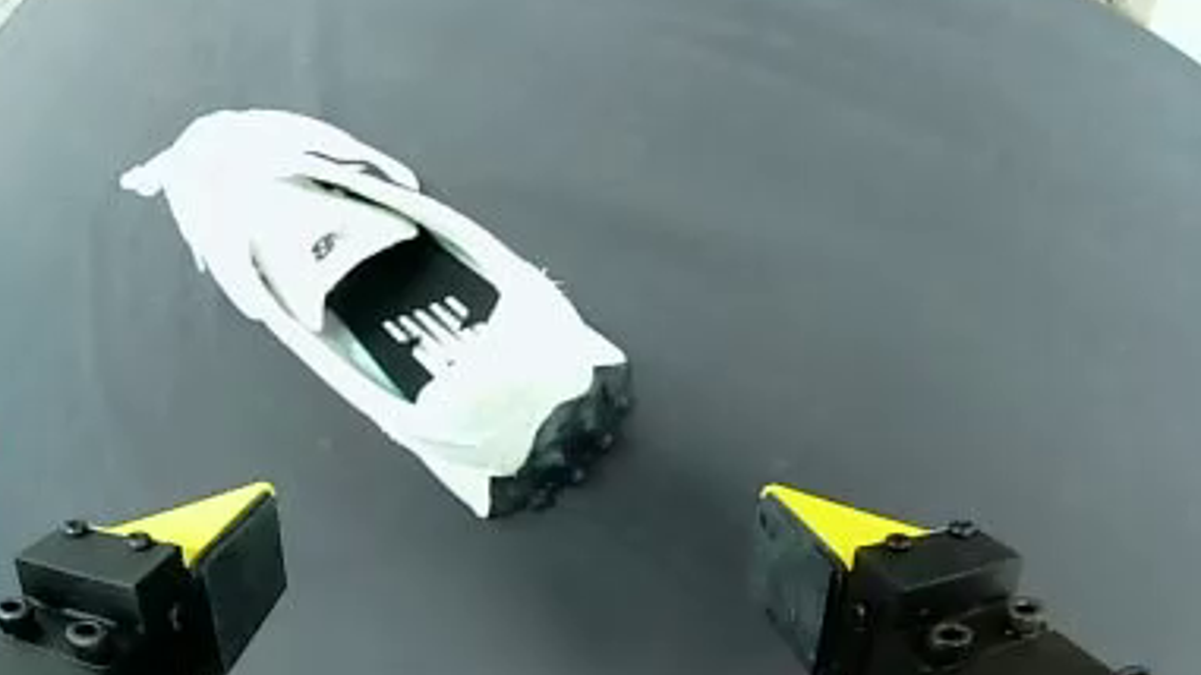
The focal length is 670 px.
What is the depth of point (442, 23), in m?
0.417
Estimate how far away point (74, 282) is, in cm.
40.2
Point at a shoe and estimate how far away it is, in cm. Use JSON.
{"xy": [433, 326], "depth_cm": 27.3}
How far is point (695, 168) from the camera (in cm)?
32.5
